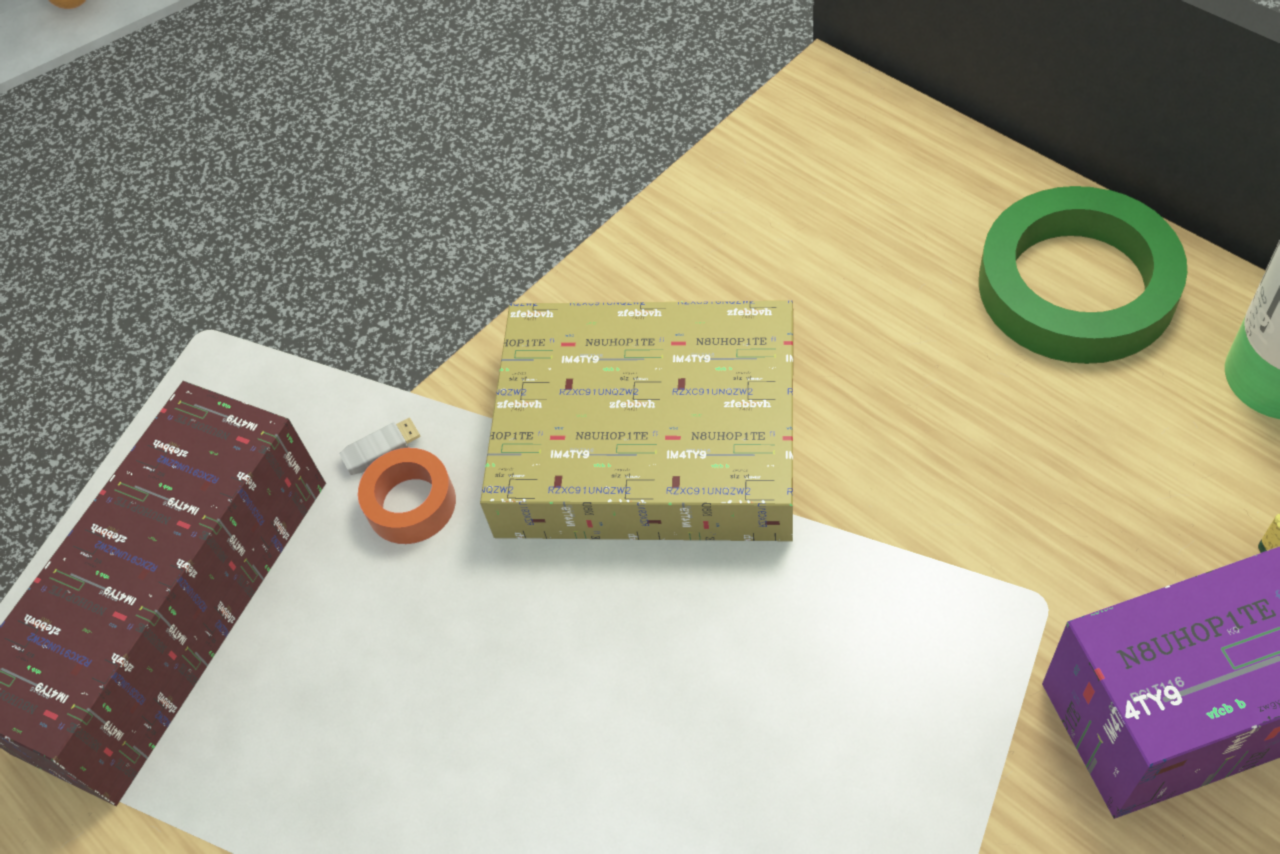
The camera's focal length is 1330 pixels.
**Give me the range from the camera to the box located at (643, 422). Report lengths in cm. No need to be exact. Format: JSON**
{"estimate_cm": 71}

**How far does the camera sit from the spot at (112, 554) in cm? No need to be exact. Format: JSON**
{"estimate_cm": 66}

**Depth estimate for the plug located at (378, 445), please. Report lengths in cm. No need to be exact. Format: JSON**
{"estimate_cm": 75}

**Okay, the spot at (432, 57) versus the spot at (550, 633): which one's closer to the camera? Format: JSON**
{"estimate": "spot at (550, 633)"}

**How far are the plug located at (378, 445) and the box located at (643, 422) from each other in cm? No need to be exact. Format: JSON**
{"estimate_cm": 16}

**How far does the spot at (50, 542) sit from the spot at (550, 633) in cm? No need to be exact. Format: JSON**
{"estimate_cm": 29}

**Please verify whether the lens is less than 90 cm from the spot at (219, 590). Format: JSON**
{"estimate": true}

